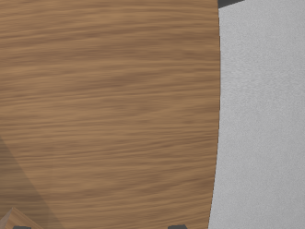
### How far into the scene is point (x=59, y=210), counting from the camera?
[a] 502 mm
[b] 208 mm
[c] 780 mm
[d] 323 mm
[b] 208 mm

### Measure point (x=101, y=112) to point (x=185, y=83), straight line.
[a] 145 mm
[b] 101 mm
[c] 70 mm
[c] 70 mm

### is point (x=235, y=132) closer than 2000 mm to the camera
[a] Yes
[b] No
[a] Yes

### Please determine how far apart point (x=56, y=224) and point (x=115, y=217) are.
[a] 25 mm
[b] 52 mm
[b] 52 mm

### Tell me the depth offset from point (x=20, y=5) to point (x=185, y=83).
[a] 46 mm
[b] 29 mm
[a] 46 mm

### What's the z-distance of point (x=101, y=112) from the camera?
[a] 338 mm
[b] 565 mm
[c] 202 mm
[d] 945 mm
[c] 202 mm

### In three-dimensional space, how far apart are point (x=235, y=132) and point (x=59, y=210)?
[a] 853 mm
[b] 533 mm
[a] 853 mm

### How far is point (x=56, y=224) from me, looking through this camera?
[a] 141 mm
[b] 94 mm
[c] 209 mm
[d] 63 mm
[c] 209 mm

